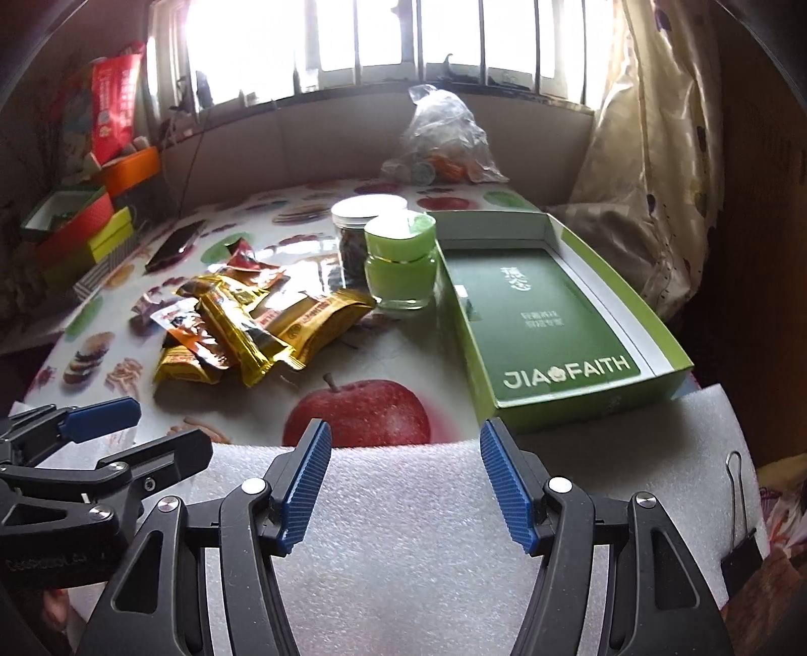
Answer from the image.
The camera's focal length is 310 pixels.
Query: From the camera, how far is the green jar located at (402, 247)? Roughly is fine.
Result: roughly 204 mm
Query: From the camera, how far is the phone located at (180, 240)? Roughly is fine.
Result: roughly 402 mm
Query: From the camera, how far is the plastic bag located at (444, 144)? Roughly is fine.
Result: roughly 472 mm
Query: From the camera, how far is the shallow green box located at (559, 342)? Roughly is fine.
Result: roughly 203 mm
Query: What's your best estimate of how long the green jar located at (402, 247) is? Roughly is fine.
Result: roughly 77 mm
